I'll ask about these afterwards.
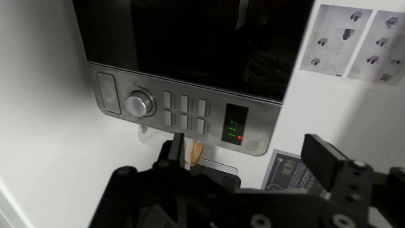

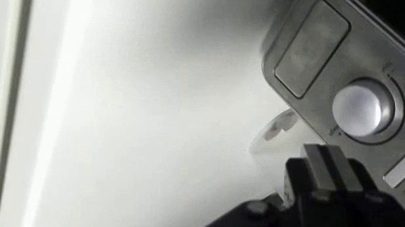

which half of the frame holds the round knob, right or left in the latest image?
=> Right
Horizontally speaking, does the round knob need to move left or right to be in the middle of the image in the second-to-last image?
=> Right
